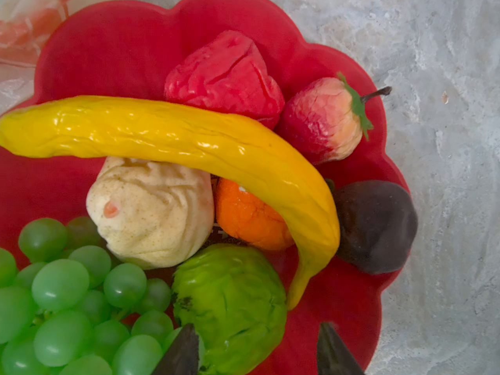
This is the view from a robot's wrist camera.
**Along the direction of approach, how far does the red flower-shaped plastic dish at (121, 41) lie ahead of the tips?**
11.4 cm

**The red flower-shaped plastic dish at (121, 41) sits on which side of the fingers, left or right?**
left

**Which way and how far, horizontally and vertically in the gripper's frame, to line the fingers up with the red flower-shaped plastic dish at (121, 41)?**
left 8.3 cm, then up 8.9 cm

